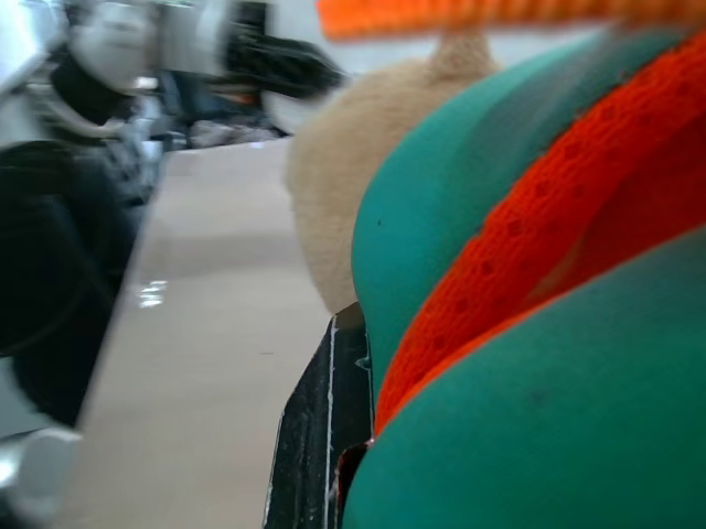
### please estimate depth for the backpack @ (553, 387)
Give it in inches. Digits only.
1.8

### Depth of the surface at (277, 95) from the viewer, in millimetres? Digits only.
238

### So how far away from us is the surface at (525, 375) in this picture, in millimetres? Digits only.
47

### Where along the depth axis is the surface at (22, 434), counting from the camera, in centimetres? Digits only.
37.4

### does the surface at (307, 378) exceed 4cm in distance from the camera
yes

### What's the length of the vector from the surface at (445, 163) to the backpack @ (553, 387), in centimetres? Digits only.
3.6

